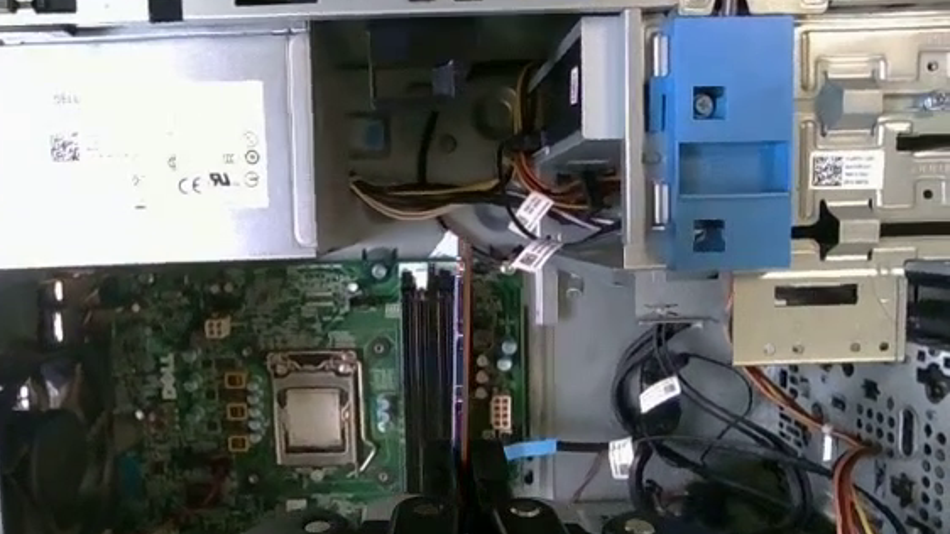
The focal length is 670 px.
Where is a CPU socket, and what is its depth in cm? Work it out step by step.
Pixel: (316, 384)
Opposite edges: (313, 352), (319, 467)
Apparent size = sqrt((319 - 313)**2 + (467 - 352)**2) = 115 px
True size ~ 6.6 cm
Depth = focal length * true size / apparent size = 670 * 6.6 / 115 = 38.5 cm
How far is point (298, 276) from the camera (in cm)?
37.6
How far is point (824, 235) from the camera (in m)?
0.228
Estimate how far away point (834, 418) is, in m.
0.335
